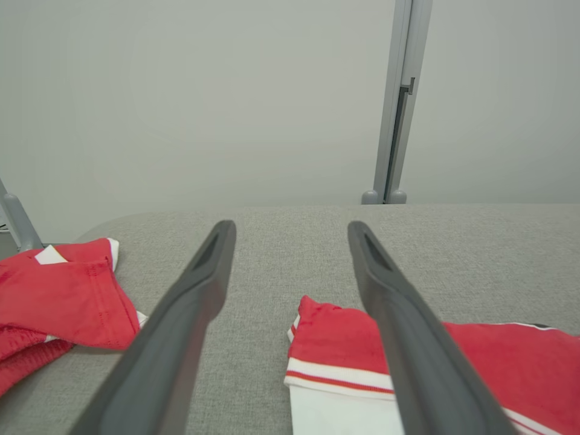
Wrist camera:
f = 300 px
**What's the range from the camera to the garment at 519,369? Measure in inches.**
About 7.0 inches.

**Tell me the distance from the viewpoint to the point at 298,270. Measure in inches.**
About 12.1 inches.

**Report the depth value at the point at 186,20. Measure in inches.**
About 22.2 inches.

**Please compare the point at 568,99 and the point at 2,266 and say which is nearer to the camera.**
The point at 2,266.

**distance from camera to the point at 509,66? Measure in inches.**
About 22.3 inches.

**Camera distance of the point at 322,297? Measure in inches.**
About 10.7 inches.

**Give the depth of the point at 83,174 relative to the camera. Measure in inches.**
About 30.0 inches.

